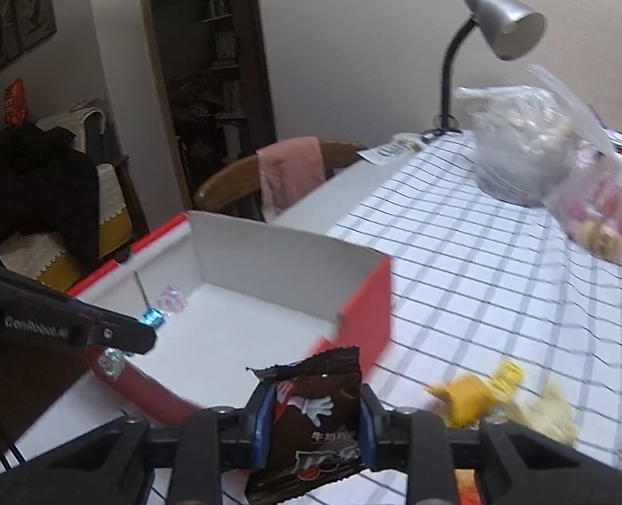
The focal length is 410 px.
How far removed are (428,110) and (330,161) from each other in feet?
1.120

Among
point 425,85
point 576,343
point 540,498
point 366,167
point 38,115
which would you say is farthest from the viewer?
point 38,115

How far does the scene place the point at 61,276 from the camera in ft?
5.342

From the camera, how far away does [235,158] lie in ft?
11.145

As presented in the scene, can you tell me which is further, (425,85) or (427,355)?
(425,85)

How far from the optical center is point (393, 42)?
1032 mm

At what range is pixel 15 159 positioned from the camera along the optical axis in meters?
1.534

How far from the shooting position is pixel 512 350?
0.393m

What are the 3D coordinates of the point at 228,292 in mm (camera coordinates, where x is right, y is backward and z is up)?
(-108, -535, -51)

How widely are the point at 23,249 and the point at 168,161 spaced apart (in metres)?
0.997

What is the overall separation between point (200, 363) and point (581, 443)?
395mm

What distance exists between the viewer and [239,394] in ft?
1.266

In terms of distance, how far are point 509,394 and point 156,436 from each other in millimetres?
345

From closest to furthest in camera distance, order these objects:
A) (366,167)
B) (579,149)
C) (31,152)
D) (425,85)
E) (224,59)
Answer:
(579,149) → (366,167) → (425,85) → (31,152) → (224,59)

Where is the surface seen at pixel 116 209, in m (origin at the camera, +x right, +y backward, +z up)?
(-0.948, -1.860, 0.229)

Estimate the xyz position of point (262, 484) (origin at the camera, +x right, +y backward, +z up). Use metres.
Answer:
(-0.015, -0.113, -0.072)

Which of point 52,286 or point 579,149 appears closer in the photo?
point 579,149

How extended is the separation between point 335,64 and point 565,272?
0.936 m

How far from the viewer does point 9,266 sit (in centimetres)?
139.5

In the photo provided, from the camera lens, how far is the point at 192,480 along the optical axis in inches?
2.43

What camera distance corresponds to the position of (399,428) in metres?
0.093

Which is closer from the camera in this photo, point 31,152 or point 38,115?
point 31,152

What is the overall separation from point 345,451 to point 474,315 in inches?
14.87
